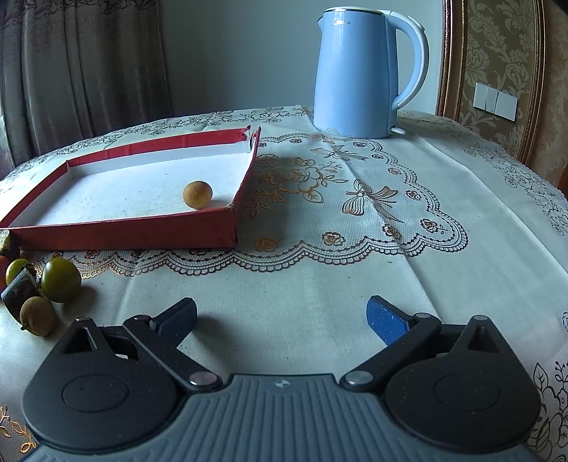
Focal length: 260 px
(1) How far from point (x=286, y=271) is point (x=313, y=18), in cm? Tell me briefly.
Solution: Roughly 107.1cm.
(2) Which is closer: point (x=275, y=340), point (x=313, y=18)? Tell me briefly.
Solution: Going with point (x=275, y=340).
(3) Please tell me the depth of point (x=114, y=194) as seen from the camera. Answer in cm. Tell me briefly.
Solution: 26.8cm.
(4) Report the point-to-point distance between point (x=220, y=309) and point (x=275, y=340). Answer in cm. Tell me briefly.
Solution: About 4.0cm, straight-line.
